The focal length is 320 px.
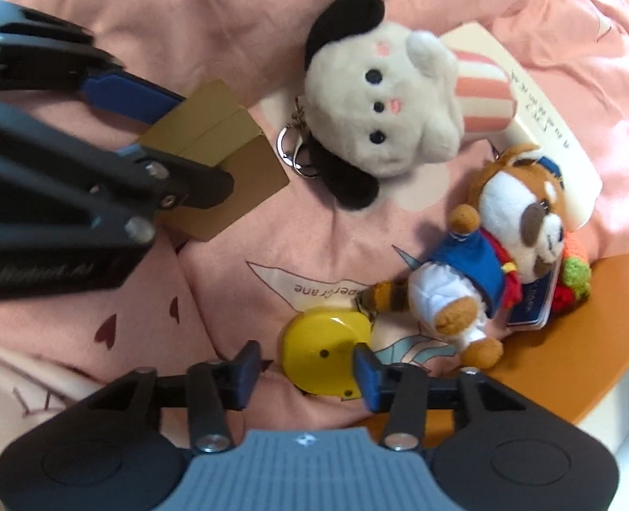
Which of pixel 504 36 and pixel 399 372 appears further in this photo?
pixel 504 36

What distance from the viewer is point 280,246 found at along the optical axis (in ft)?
0.684

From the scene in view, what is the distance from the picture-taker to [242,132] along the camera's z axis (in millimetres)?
156

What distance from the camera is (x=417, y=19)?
0.612 ft

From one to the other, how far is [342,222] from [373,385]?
0.128m

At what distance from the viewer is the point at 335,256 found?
0.208 metres

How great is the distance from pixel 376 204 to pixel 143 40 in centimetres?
17.7

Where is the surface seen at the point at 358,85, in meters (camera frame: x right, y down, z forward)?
(0.023, -0.090, 0.152)

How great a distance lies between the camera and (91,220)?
0.257 feet

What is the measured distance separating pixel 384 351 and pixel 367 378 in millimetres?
117

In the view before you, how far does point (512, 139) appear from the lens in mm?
195

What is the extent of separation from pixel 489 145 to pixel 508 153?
22 mm

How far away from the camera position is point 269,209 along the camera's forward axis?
0.696 ft

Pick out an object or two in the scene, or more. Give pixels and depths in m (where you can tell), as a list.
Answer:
- box [570, 323]
- pink quilt [211, 24]: 0.138 m
- yellow case [328, 351]

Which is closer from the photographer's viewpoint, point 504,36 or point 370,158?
point 370,158

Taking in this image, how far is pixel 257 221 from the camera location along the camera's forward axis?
0.212 m

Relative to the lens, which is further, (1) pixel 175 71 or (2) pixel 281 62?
(2) pixel 281 62

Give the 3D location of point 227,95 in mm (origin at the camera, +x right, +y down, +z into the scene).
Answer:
(-48, -91, 160)
